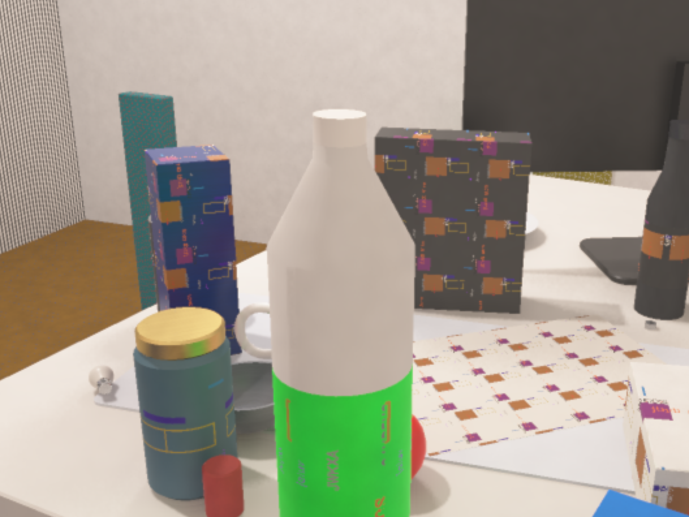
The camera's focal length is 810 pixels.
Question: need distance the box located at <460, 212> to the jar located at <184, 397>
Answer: About 43.3 cm

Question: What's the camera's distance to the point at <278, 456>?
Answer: About 52.3 cm

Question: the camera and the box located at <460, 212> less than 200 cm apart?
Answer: Yep

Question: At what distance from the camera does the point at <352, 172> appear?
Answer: About 45.5 cm

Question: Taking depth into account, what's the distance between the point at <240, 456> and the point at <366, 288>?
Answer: About 29.9 cm

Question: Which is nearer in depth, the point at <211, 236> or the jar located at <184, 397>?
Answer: The jar located at <184, 397>

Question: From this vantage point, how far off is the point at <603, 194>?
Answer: About 144.1 cm

